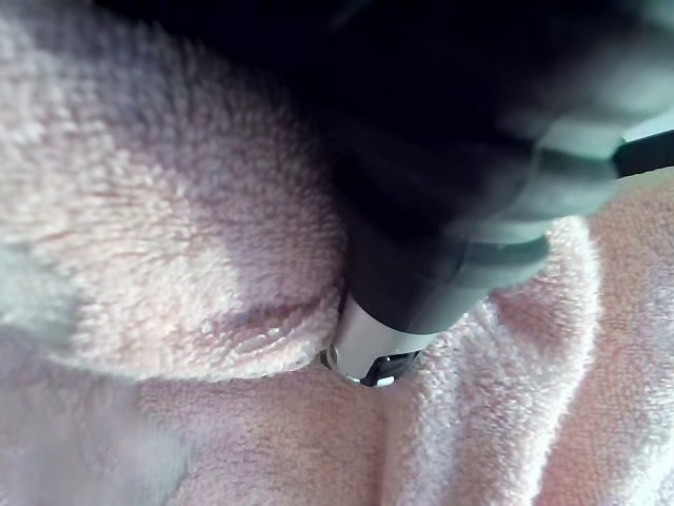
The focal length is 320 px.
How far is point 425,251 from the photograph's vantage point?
0.08 meters

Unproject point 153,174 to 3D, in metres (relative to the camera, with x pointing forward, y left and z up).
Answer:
(0.073, 0.044, 0.020)

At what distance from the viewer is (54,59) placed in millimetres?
61

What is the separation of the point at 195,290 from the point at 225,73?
2.12 inches

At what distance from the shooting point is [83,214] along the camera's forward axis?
0.231ft

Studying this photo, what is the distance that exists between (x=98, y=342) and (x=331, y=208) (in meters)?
0.07

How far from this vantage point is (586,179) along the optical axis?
0.07 m

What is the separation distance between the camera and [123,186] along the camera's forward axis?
0.07 m

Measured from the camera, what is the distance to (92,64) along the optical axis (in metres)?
0.06

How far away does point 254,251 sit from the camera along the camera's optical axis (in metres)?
0.09

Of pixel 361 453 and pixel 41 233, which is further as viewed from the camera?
pixel 361 453

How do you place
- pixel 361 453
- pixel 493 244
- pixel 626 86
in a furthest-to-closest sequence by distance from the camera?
pixel 361 453, pixel 493 244, pixel 626 86

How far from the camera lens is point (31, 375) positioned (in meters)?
0.12

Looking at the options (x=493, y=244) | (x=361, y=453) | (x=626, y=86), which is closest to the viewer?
(x=626, y=86)

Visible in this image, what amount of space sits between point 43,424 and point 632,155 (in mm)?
257

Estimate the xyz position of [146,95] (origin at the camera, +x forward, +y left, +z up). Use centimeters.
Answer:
(6.8, 4.3, 3.5)

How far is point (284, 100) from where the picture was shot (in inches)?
3.08

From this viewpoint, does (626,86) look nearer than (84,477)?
Yes

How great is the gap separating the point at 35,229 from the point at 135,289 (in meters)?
0.02

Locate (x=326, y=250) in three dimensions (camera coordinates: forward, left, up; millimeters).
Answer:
(91, 6, 3)

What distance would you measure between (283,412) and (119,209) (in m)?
0.08

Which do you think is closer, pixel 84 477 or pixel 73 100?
pixel 73 100

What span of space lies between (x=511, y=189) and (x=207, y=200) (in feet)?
0.23
